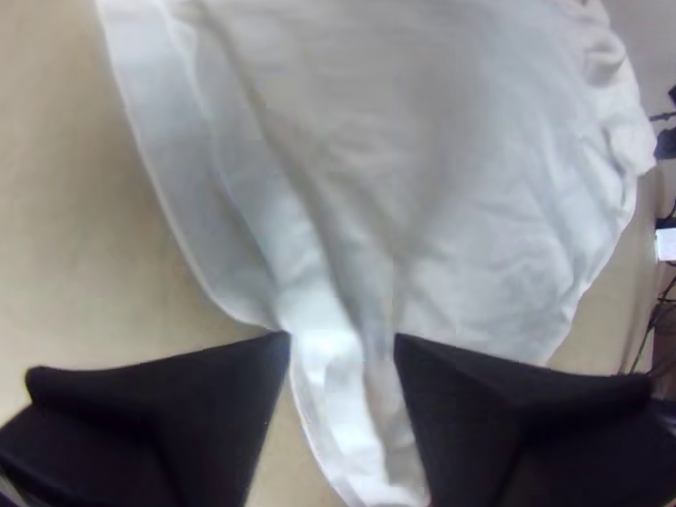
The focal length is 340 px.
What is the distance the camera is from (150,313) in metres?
0.077

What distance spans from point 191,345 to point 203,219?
0.034 metres

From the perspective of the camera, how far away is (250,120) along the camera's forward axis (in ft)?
0.292

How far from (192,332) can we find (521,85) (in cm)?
18.8

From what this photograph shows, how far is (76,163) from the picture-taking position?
0.067m

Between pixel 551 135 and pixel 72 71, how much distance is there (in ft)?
0.697

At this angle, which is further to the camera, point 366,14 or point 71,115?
point 366,14

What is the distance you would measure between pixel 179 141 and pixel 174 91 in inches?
0.59

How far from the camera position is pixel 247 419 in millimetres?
72

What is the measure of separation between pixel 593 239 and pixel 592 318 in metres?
0.067

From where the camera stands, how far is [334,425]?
0.336ft

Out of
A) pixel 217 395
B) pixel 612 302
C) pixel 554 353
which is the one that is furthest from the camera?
pixel 612 302

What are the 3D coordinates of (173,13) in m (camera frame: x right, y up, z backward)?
(-0.048, 0.071, -0.073)

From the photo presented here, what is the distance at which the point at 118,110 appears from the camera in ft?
0.233

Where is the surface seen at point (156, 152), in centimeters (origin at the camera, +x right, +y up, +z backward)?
(-4.7, 2.6, -7.7)

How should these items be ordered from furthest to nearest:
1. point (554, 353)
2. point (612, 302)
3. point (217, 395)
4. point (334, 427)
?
1. point (612, 302)
2. point (554, 353)
3. point (334, 427)
4. point (217, 395)

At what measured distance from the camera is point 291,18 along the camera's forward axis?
0.090 m

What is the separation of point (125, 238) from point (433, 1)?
154 millimetres

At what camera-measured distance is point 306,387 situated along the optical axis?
98 millimetres

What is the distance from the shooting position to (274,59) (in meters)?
0.089

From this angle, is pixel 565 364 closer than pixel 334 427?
No

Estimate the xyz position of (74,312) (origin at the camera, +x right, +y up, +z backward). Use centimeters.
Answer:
(-6.8, -1.5, -6.8)
